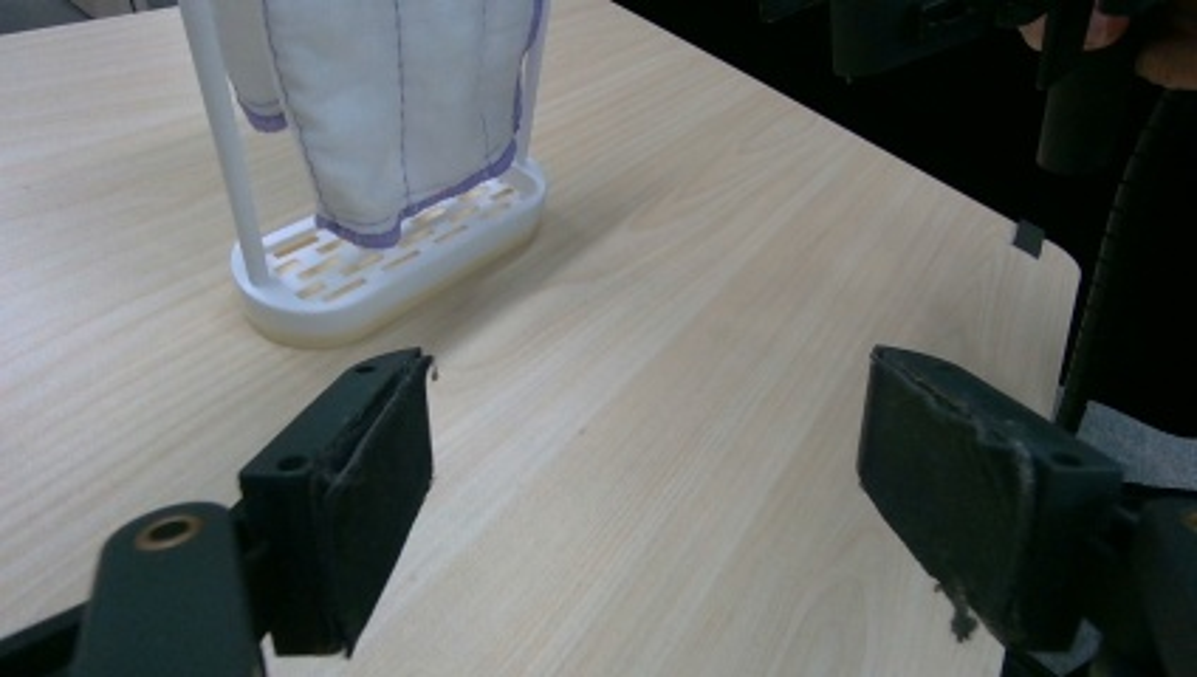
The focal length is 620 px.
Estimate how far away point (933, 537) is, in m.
0.08
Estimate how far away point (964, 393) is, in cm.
7.9
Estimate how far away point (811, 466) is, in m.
0.28
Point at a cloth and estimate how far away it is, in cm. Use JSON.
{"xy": [385, 77], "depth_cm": 20.6}
